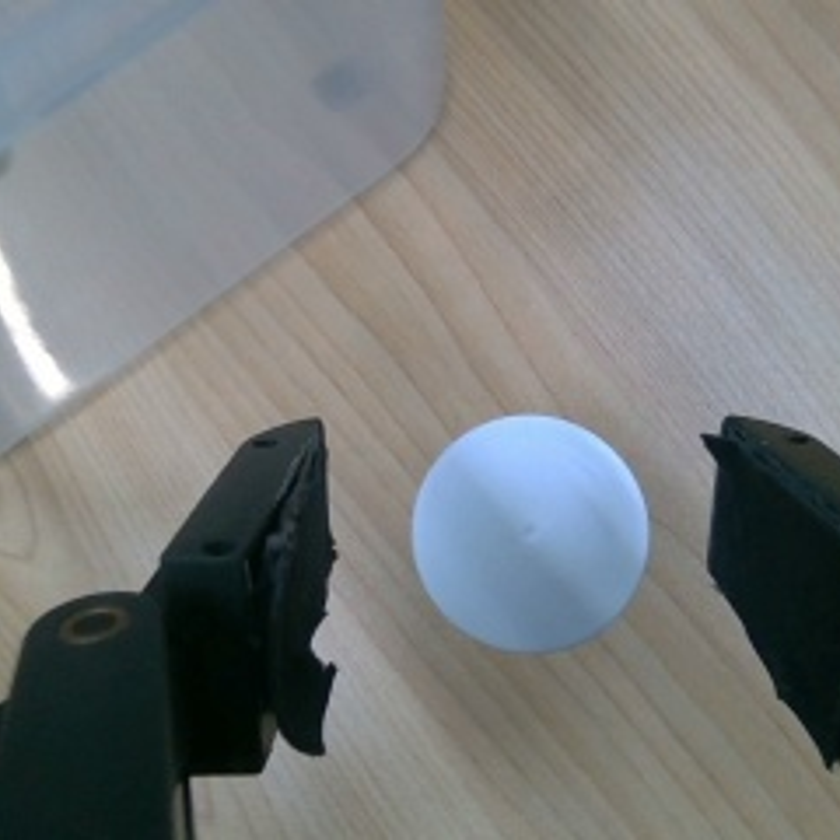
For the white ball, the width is 3.9 cm.
